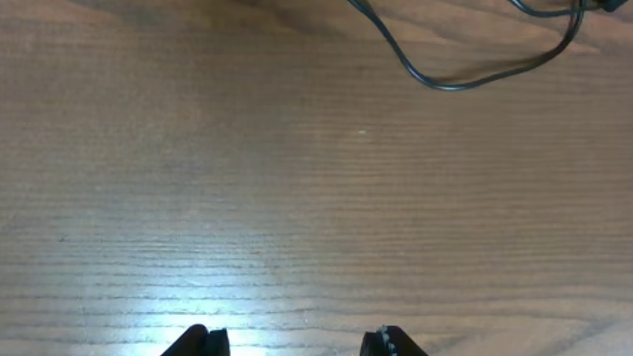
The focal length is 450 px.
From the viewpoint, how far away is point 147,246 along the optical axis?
9.06 inches

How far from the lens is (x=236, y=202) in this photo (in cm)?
24.1

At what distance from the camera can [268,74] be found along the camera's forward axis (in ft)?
0.788

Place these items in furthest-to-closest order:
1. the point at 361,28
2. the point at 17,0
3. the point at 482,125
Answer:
the point at 482,125
the point at 361,28
the point at 17,0

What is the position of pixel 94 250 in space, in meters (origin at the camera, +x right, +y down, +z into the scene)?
(-0.115, 0.038, 0.223)

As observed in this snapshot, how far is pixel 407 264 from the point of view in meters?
0.270

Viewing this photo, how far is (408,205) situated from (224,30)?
14.2cm

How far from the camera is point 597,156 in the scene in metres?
0.299

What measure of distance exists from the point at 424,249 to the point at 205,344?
206 mm

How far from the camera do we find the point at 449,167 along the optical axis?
0.893ft

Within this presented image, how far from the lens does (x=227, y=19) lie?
23.3cm

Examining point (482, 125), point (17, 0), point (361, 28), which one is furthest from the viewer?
point (482, 125)

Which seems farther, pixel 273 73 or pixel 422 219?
pixel 422 219

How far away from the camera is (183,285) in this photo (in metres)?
0.236

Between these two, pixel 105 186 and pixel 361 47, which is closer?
pixel 105 186

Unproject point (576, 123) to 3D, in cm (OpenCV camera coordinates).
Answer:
(16.6, -3.5, 29.3)

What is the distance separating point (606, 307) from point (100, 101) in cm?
34.5

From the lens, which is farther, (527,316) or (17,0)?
(527,316)

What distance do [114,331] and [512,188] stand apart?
0.248 meters

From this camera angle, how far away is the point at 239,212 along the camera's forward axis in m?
0.242

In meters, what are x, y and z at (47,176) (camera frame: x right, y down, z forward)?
(-0.134, -0.001, 0.215)

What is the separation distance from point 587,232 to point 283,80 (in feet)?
0.737

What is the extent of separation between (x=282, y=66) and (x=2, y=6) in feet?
0.449
